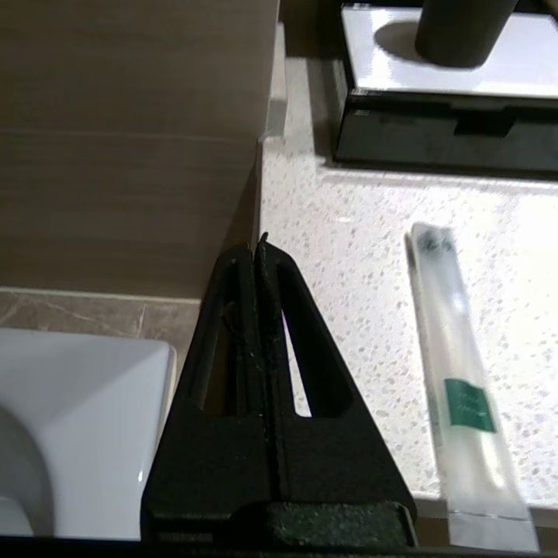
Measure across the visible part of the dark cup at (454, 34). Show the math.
True size ~ 6.2 cm
Edge pixels: (417, 34), (499, 34)
Apparent size = 499 - 417 = 82 px
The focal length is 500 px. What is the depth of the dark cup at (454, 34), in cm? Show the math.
Depth = focal length * true size / apparent size = 500 * 6.2 / 82 = 37.8 cm
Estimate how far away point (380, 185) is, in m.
0.421
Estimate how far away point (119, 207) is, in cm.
54.3
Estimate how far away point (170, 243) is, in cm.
57.9
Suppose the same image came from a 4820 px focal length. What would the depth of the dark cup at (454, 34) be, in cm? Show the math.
Depth = focal length * true size / apparent size = 4820 * 6.2 / 82 = 364.4 cm
